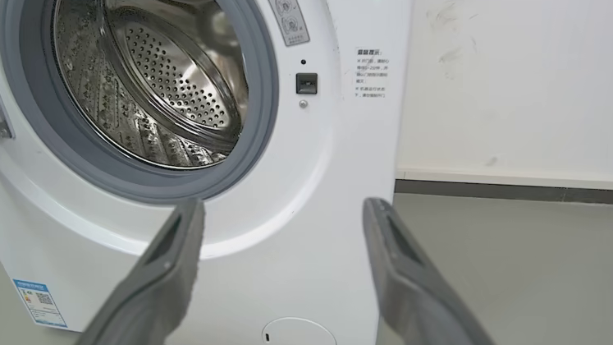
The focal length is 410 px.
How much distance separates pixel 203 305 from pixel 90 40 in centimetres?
53.2

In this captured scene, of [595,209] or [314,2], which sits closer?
[314,2]

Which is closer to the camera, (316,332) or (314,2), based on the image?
(314,2)

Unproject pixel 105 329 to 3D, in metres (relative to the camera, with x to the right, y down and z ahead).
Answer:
(-0.037, 0.029, 0.071)

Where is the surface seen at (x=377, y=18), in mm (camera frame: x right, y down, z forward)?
(63, -139, 376)

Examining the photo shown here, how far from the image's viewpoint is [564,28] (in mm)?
915

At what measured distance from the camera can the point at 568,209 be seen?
1.082 meters

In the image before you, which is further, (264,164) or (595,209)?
(595,209)

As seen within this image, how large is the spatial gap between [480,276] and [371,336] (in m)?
0.400

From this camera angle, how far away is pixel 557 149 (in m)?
1.043

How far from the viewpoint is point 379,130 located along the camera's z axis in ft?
1.398

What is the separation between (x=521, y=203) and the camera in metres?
1.113

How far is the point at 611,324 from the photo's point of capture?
2.487 feet

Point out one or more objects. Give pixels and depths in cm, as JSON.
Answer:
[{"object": "machine", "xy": [212, 143], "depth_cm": 85.9}, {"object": "white wall", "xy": [559, 36], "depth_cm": 92.4}]

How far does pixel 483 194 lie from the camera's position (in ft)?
3.683

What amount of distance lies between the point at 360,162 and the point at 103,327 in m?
0.389

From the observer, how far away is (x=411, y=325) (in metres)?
0.081

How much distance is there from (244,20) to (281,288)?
35.0 cm
